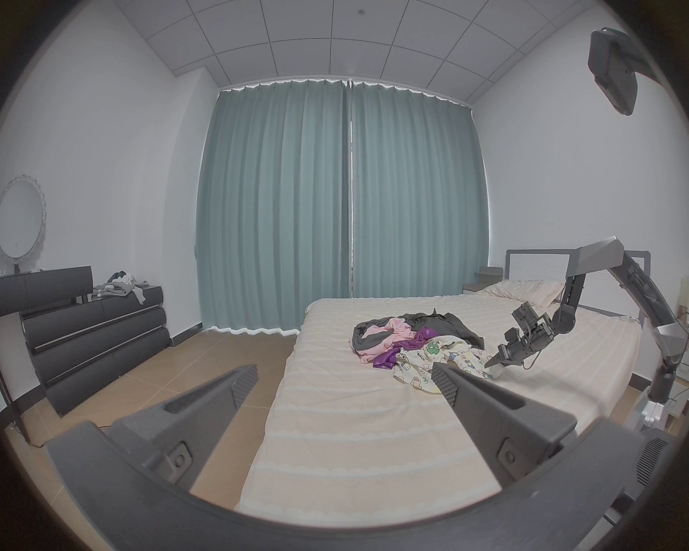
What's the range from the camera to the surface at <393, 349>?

Approximately 0.55 m

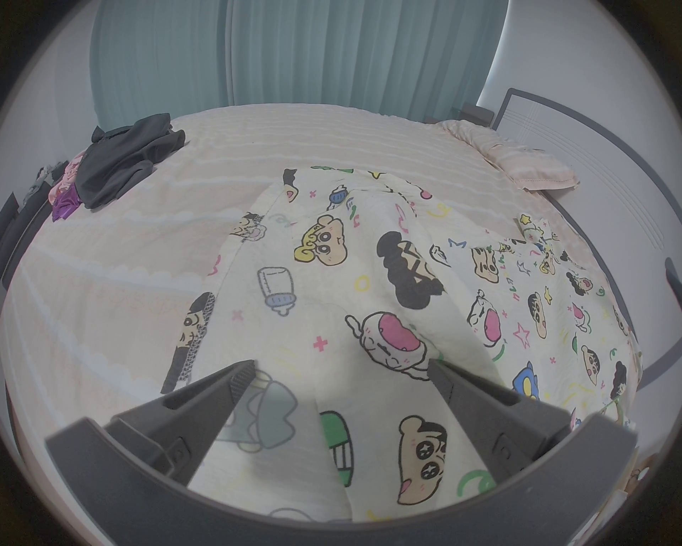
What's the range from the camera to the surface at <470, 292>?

Approximately 0.12 m

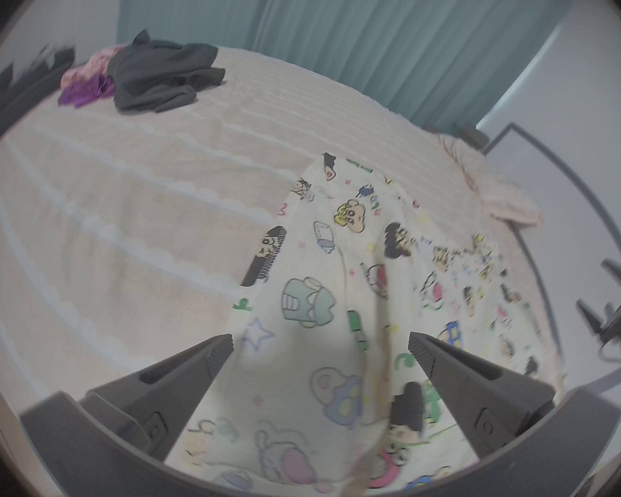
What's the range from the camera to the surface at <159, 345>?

Approximately 0.10 m

